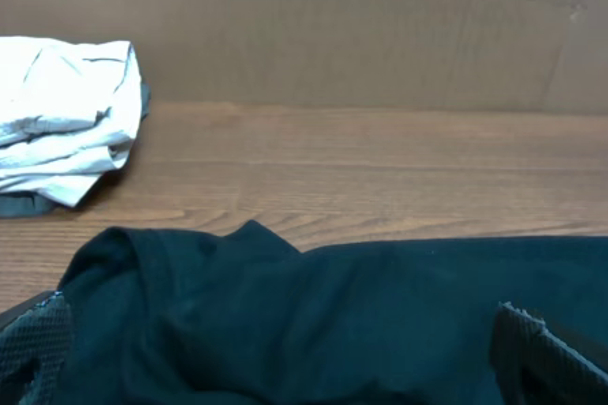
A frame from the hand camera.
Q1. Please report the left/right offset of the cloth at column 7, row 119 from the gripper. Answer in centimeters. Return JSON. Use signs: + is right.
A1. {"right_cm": -23.6}

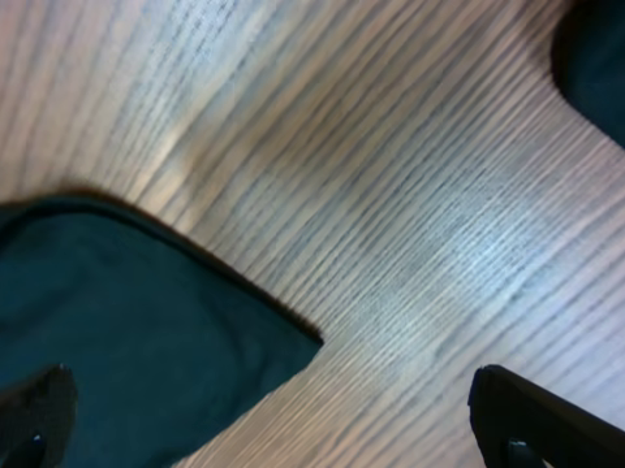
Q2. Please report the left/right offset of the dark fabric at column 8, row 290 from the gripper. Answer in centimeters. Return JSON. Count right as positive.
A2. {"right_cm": -13.6}

